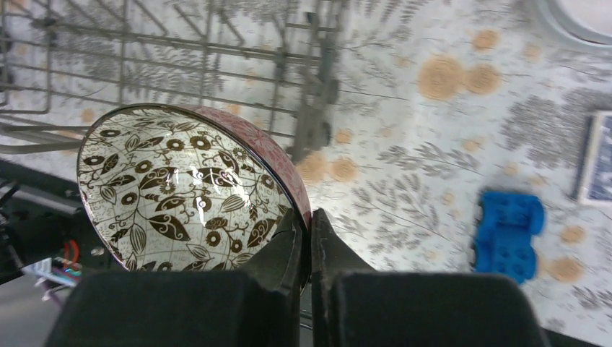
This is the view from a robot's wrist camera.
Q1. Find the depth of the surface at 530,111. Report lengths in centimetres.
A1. 31.5 cm

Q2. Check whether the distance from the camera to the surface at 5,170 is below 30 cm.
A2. no

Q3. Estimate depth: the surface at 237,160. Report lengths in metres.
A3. 0.171 m

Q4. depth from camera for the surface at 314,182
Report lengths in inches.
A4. 14.8 in

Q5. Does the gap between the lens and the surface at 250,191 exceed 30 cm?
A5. no

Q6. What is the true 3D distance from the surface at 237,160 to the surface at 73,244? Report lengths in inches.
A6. 17.3 in

